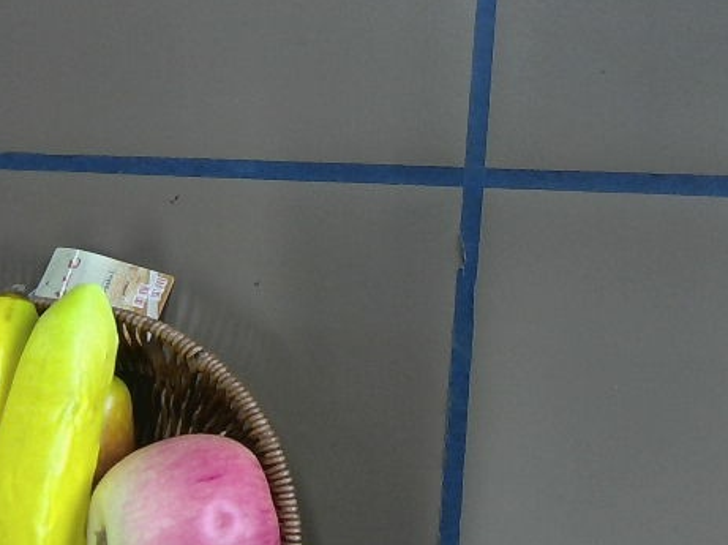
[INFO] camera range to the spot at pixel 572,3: 35.8 cm
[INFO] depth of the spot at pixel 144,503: 29.7 cm
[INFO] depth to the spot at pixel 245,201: 39.0 cm
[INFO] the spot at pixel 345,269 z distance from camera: 37.5 cm
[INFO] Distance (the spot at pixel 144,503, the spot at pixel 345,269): 14.5 cm
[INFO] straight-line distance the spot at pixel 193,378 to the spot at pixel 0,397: 8.1 cm
